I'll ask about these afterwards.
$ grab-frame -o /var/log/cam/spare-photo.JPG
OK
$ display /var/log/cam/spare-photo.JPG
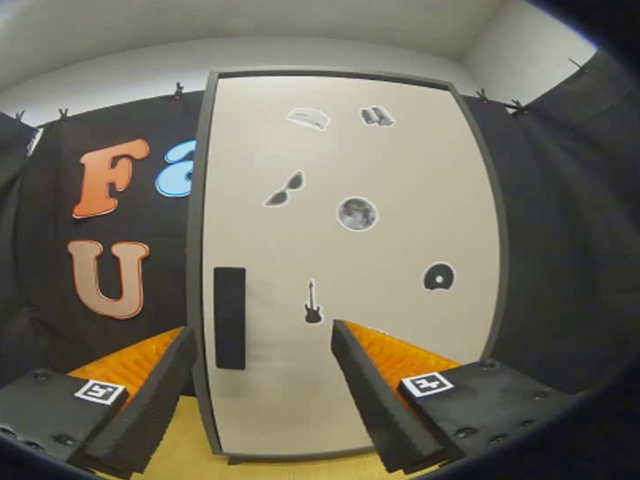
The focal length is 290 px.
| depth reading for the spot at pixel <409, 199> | 327 millimeters |
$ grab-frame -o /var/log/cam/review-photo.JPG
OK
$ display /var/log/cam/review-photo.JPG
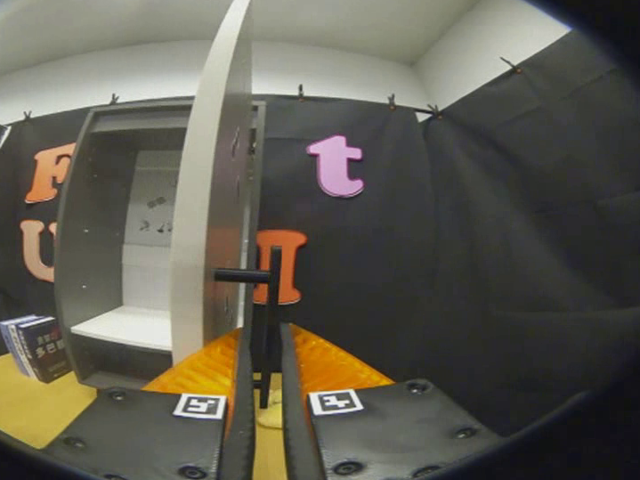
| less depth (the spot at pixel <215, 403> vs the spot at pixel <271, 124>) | the spot at pixel <215, 403> |
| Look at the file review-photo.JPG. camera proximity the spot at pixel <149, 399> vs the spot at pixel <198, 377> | the spot at pixel <149, 399> |
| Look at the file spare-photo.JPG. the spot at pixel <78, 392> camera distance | 51 millimeters |
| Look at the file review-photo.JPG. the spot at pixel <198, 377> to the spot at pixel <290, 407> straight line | 36 millimeters |
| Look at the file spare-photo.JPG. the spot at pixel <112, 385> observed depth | 61 millimeters |
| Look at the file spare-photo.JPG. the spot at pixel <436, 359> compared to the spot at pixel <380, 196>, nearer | the spot at pixel <436, 359> |
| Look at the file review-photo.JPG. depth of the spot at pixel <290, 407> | 73 millimeters |
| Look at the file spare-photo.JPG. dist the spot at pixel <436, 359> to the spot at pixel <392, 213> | 242 millimeters |
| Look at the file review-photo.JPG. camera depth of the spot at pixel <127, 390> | 61 millimeters |
